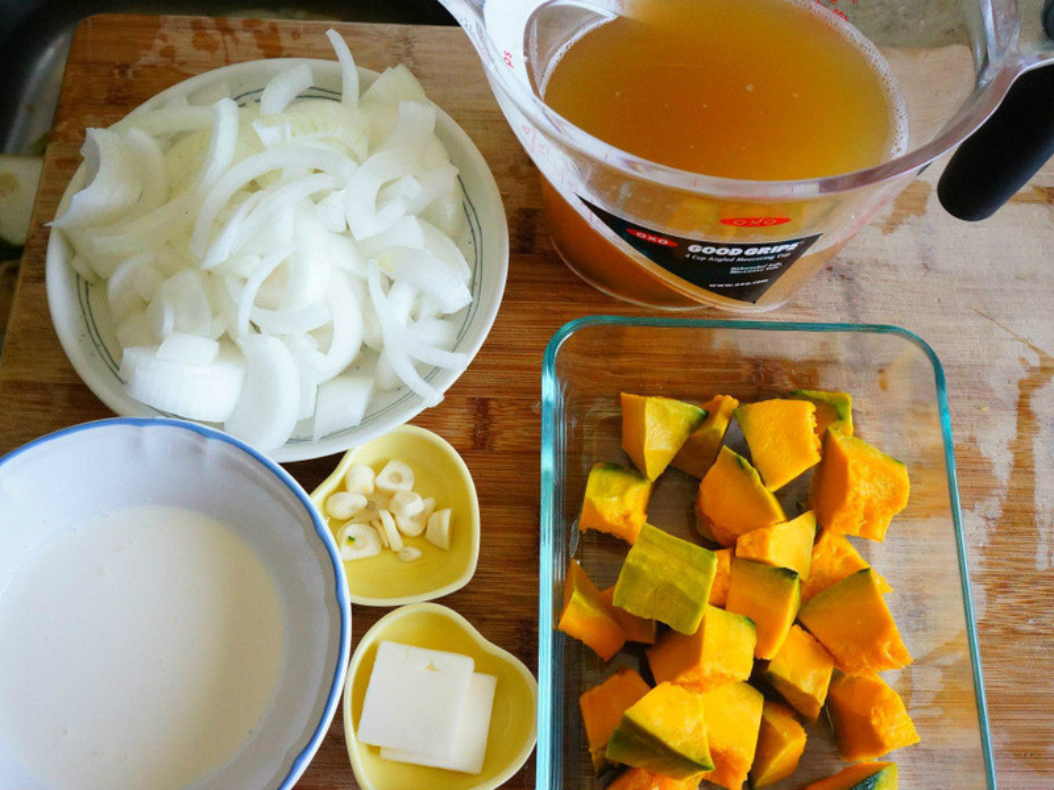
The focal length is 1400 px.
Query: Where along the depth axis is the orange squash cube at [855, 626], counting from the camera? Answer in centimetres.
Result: 53.6 cm.
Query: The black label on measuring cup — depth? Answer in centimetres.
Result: 54.0 cm.
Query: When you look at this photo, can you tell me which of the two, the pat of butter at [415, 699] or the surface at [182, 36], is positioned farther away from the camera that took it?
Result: The surface at [182, 36].
